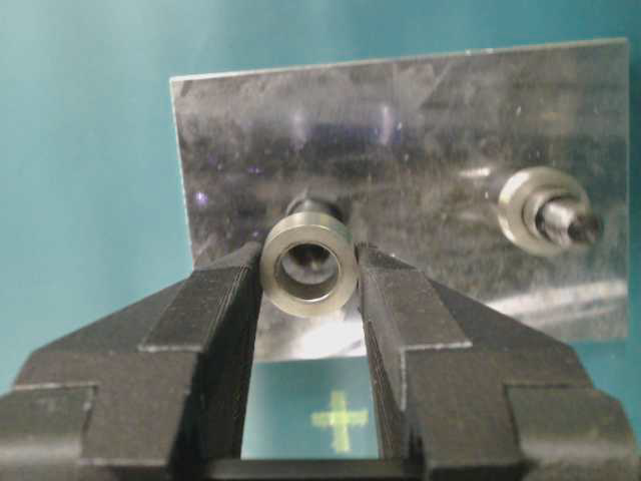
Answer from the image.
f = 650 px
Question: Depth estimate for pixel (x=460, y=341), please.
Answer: about 9.3cm

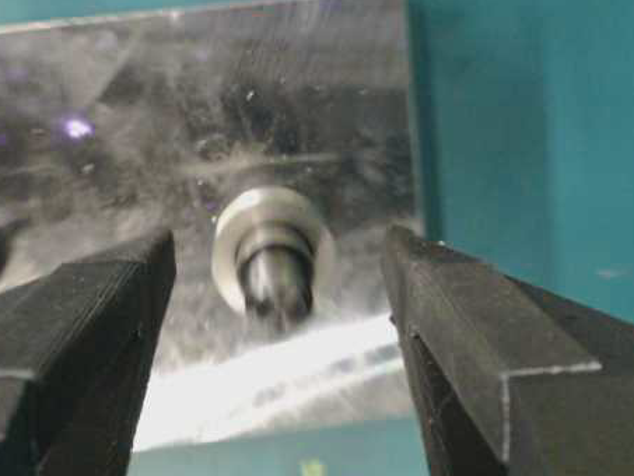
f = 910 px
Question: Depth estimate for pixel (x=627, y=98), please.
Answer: about 22.9cm

